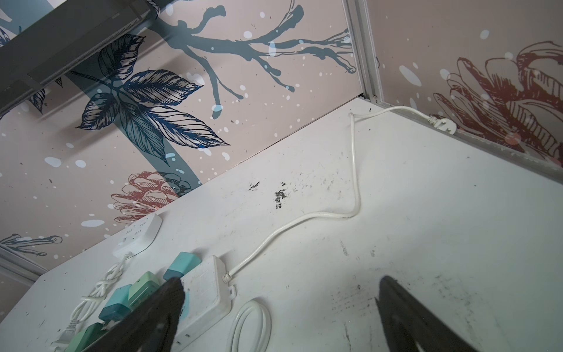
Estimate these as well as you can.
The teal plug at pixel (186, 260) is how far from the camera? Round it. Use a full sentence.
From the lens, the teal plug at pixel (186, 260) is about 13in away.

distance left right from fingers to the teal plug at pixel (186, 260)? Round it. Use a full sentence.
To line the gripper up with the teal plug at pixel (186, 260), it needs to move 6in to the left.

